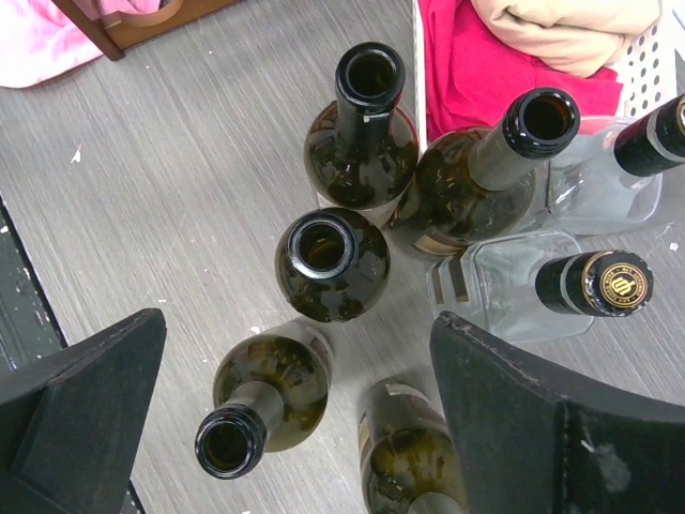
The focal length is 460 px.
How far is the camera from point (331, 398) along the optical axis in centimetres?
47.0

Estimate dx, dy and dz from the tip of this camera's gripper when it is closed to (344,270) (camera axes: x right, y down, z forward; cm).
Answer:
(1.6, -1.4, 4.1)

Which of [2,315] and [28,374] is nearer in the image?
[28,374]

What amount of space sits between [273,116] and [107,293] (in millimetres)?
263

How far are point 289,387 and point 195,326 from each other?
23.8 centimetres

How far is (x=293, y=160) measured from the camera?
0.492 meters

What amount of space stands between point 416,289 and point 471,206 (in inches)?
8.00

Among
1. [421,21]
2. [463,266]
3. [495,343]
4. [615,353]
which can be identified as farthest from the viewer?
[615,353]

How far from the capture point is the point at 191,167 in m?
0.492

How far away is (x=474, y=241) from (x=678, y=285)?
0.301 metres

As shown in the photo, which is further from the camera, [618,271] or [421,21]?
[421,21]

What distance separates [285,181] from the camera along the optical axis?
49.0cm

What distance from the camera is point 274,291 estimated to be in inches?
18.86

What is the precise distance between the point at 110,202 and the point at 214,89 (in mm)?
169

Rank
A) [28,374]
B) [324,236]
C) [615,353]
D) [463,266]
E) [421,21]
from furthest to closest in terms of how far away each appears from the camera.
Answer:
1. [615,353]
2. [421,21]
3. [463,266]
4. [324,236]
5. [28,374]

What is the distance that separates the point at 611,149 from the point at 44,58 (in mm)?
551

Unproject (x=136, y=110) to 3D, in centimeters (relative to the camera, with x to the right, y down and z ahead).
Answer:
(-23.0, -16.3, 49.8)

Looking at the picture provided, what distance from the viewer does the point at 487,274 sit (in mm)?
285

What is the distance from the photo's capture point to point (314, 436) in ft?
1.531

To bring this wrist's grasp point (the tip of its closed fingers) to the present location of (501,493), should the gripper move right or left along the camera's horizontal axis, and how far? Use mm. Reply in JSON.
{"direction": "right", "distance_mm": 49}

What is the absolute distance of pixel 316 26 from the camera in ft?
1.653

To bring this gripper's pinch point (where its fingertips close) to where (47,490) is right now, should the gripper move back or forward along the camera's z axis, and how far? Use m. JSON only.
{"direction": "back", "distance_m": 0.070}

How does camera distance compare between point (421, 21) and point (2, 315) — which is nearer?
point (421, 21)

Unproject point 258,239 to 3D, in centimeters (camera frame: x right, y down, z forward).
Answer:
(-9.0, -1.9, 48.5)

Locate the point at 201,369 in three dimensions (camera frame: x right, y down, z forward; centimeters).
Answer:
(-14.8, 11.8, 47.3)

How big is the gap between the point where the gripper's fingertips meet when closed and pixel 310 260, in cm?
4.7

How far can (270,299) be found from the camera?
47.8cm
